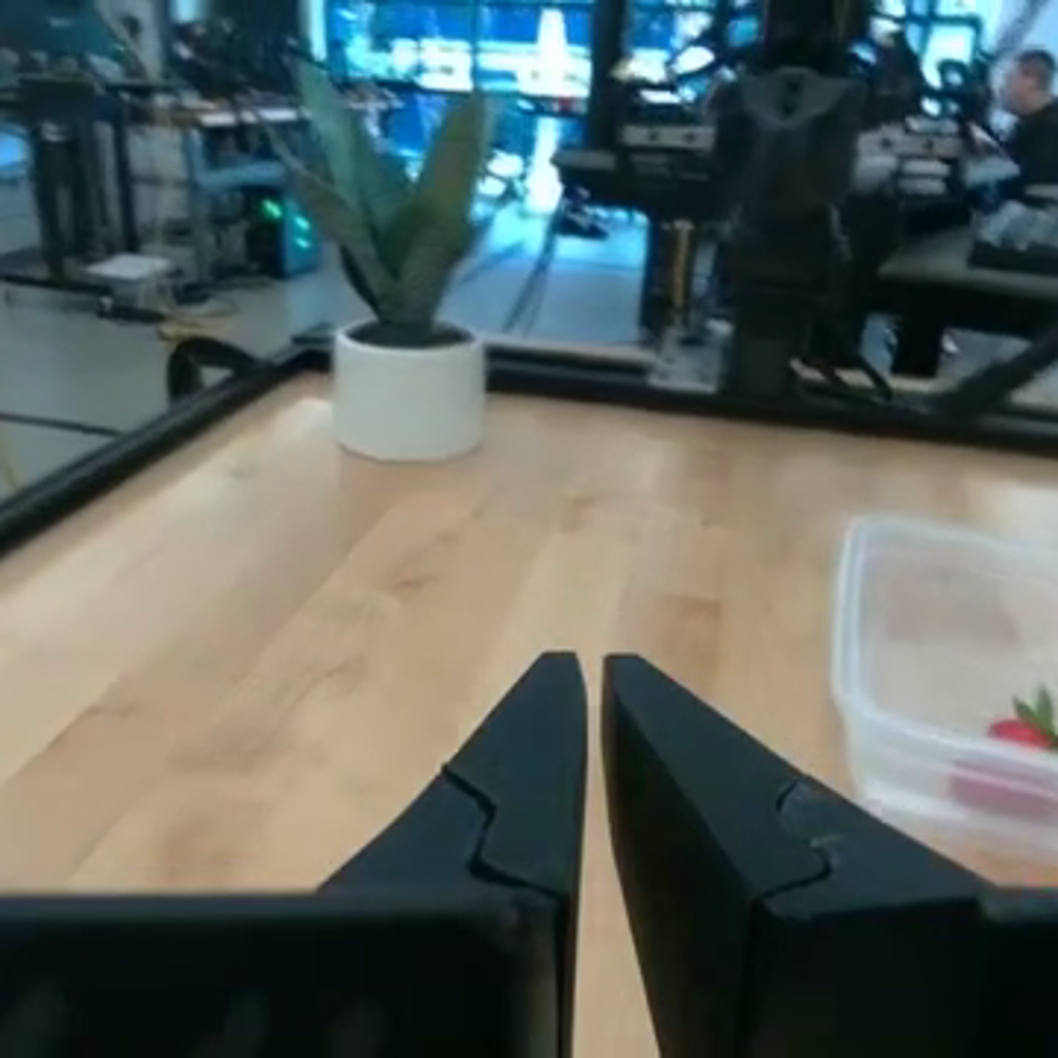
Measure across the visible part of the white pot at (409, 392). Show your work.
Real span ≈ 9.4 cm
Edge pixels: (333, 392), (483, 392)
Span in the image = 483 - 333 = 150 px
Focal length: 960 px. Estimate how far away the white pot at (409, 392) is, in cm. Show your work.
Depth = focal length × real span / span in the image = 960 × 9.4 / 150 = 60.2 cm
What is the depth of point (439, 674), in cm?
39.5
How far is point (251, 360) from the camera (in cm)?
69.6
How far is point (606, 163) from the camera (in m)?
1.127
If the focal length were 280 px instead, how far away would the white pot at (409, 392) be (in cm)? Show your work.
Depth = focal length × real span / span in the image = 280 × 9.4 / 150 = 17.5 cm
